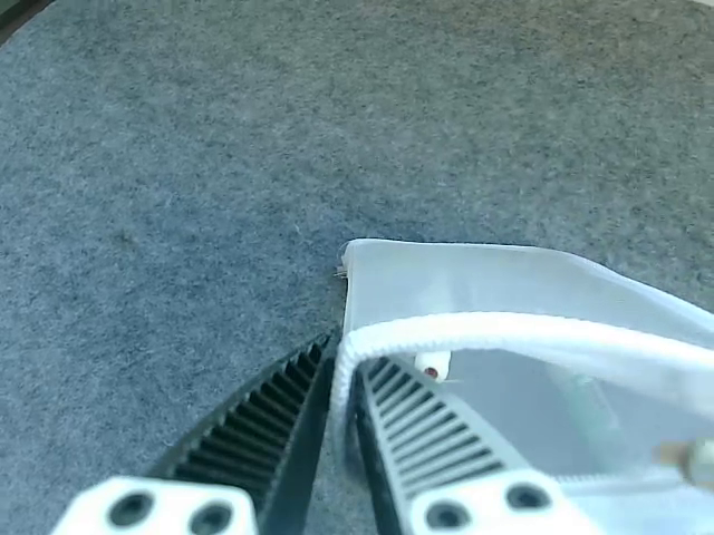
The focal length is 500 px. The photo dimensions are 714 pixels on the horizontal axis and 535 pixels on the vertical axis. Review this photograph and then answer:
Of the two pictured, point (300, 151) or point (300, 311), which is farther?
point (300, 151)

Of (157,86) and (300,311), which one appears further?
(157,86)

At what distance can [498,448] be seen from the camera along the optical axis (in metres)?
0.091

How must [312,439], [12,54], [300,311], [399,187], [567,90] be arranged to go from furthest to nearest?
[12,54], [567,90], [399,187], [300,311], [312,439]

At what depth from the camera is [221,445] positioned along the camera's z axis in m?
0.093

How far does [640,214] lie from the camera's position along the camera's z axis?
1.021ft

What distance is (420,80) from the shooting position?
0.363 metres

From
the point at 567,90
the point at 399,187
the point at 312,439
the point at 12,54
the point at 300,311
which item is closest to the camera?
the point at 312,439

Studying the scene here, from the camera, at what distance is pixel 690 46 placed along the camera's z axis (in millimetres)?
367

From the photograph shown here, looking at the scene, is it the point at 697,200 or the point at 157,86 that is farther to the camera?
the point at 157,86

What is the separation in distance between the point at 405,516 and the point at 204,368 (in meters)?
0.224

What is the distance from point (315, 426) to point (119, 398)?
204mm

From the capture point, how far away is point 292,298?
295mm

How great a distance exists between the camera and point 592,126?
34.0cm

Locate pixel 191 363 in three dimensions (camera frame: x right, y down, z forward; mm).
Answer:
(-92, 53, 280)

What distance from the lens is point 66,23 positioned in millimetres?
405

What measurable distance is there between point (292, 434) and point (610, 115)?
336 millimetres

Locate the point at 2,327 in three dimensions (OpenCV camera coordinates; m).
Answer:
(-0.206, 0.034, 0.294)

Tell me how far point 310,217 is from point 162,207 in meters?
0.096

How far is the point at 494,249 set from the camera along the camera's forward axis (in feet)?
0.981

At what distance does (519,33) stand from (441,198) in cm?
15.8

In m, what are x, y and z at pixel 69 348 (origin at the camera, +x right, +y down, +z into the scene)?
(-0.163, 0.045, 0.287)
